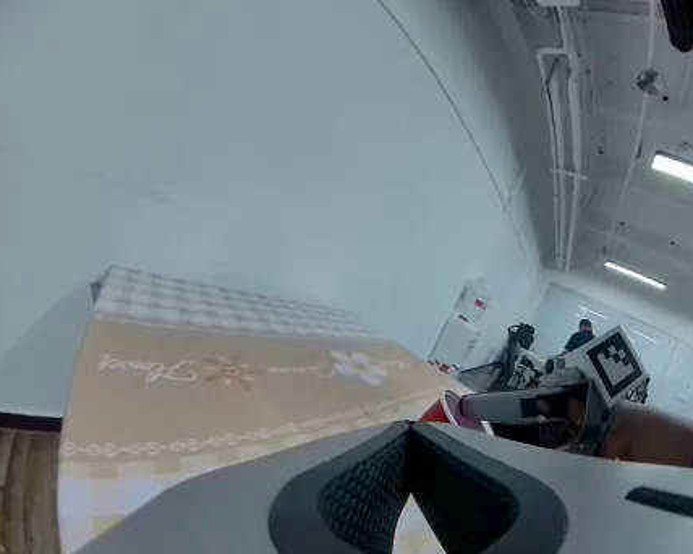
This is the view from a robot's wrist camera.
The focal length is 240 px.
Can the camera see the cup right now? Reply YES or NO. YES
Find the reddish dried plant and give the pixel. I don't see any reddish dried plant in this image.
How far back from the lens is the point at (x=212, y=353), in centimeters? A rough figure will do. Its depth is about 48 centimeters.
